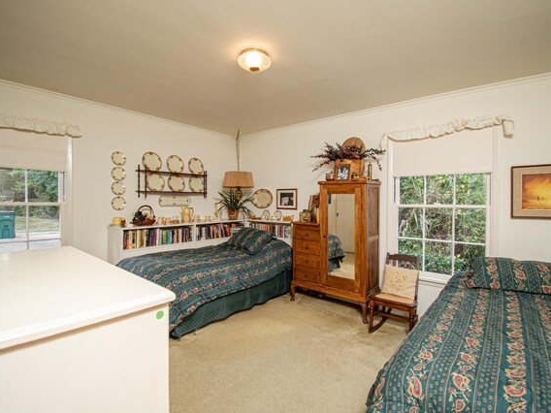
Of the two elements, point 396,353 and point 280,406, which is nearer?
point 396,353

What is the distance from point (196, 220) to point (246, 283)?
1643 millimetres

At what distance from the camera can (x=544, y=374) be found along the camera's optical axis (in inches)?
48.3

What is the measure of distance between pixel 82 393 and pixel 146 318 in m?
0.26

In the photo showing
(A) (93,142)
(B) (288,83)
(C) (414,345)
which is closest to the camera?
(C) (414,345)

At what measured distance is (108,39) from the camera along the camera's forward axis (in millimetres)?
2158

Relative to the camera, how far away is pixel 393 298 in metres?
3.04

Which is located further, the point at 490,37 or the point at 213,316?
the point at 213,316

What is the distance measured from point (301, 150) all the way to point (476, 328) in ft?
10.8

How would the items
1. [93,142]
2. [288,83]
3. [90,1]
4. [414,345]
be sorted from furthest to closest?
[93,142]
[288,83]
[90,1]
[414,345]

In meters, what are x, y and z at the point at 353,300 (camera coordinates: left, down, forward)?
(-0.92, 1.09, 3.33)

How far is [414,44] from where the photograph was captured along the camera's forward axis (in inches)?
84.6

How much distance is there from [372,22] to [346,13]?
0.22 metres

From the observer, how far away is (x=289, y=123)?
4441mm

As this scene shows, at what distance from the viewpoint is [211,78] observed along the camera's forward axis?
2777 mm

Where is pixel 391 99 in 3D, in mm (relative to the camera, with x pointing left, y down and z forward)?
(-1362, -1256, 3330)

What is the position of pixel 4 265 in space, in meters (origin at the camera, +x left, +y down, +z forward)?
(1.35, 0.29, 1.46)

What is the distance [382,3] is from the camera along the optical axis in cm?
172

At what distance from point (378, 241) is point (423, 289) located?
735 mm

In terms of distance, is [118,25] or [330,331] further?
[330,331]

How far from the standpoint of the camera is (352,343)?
9.11 ft

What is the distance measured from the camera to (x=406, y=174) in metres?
3.44

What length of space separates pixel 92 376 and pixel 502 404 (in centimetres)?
149
